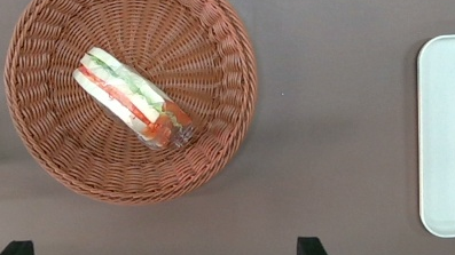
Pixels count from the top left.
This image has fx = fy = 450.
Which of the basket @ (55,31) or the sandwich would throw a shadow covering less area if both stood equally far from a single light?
The sandwich.
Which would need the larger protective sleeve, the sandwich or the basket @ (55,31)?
The basket.
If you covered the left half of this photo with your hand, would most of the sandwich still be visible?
No.
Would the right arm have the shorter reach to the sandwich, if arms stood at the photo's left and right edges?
No.
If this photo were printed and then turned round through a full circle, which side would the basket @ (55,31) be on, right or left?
Left.
